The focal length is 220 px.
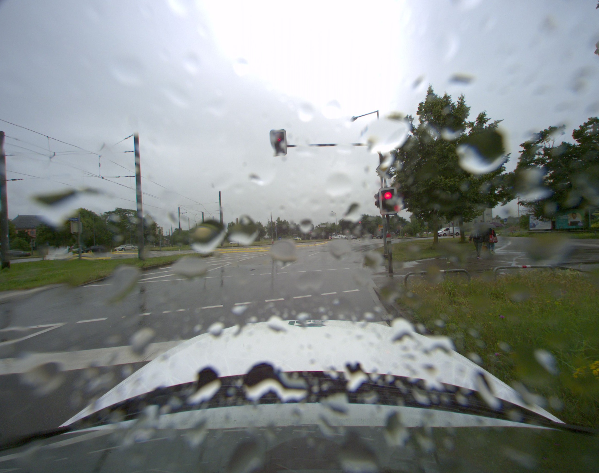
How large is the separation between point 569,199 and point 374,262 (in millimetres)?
40209

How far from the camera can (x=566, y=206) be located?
1240 inches

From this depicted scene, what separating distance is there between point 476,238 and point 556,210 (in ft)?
117

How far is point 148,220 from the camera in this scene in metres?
73.2

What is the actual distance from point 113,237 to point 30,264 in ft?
193

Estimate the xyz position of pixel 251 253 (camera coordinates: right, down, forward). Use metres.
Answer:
(-4.45, 1.56, 18.93)

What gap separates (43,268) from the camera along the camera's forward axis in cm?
1433

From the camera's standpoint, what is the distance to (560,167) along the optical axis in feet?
117

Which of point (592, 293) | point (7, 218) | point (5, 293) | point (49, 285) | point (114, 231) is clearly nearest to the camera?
point (592, 293)

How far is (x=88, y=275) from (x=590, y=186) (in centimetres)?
5175

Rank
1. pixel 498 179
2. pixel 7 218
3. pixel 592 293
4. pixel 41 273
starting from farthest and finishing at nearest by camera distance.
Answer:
pixel 498 179, pixel 7 218, pixel 41 273, pixel 592 293

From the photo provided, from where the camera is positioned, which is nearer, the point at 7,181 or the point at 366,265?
the point at 366,265

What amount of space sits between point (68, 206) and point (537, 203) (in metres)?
96.0

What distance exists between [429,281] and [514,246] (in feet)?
53.4

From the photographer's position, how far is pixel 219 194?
115 feet

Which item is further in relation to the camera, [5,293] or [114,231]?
[114,231]

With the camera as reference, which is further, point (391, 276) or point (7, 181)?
point (7, 181)

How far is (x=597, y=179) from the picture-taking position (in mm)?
29598

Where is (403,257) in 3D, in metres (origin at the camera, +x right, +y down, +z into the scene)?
(5.69, 1.24, 12.74)

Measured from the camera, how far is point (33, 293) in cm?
656

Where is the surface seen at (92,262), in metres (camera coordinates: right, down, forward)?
(-16.80, 2.11, 17.82)

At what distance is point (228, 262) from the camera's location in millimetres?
13328

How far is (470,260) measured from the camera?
32.3 feet
